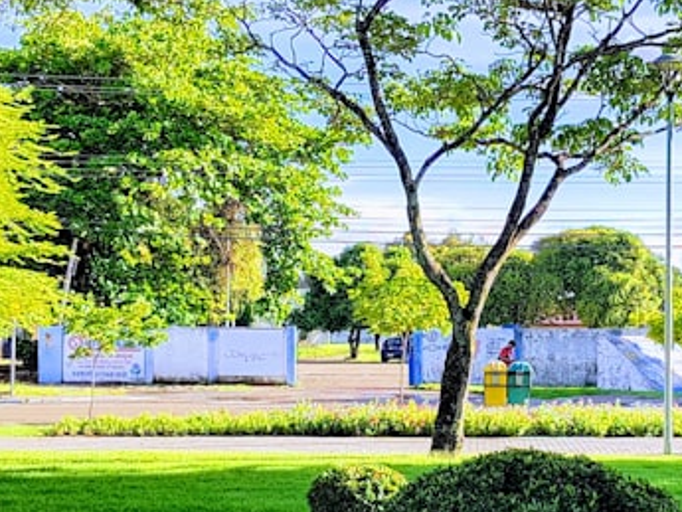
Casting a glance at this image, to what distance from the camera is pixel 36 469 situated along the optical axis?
15021 millimetres

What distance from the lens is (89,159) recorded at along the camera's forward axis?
4078cm

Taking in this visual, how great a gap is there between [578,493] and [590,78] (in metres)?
13.1

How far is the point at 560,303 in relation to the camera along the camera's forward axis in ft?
205

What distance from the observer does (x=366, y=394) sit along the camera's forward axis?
3613 cm

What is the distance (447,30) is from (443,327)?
2132 cm

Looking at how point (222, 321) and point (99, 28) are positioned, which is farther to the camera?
point (222, 321)

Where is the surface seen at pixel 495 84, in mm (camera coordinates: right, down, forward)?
(2284, -2499, 16579)

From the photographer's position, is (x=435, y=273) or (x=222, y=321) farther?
(x=222, y=321)

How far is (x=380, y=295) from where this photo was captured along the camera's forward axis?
1434 inches

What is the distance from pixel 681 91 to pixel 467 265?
47785mm

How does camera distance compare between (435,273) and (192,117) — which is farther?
(192,117)

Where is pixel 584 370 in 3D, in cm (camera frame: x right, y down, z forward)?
(953, 447, 4306)

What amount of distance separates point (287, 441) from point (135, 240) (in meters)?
20.1

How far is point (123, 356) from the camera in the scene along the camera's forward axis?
4419cm

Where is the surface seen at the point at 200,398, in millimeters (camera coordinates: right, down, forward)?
(-4263, 4462, 35548)

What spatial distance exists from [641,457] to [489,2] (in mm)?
7158

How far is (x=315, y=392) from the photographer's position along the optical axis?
38122mm

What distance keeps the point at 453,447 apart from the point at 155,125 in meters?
26.6

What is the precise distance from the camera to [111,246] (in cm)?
4086

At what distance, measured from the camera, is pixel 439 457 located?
631 inches
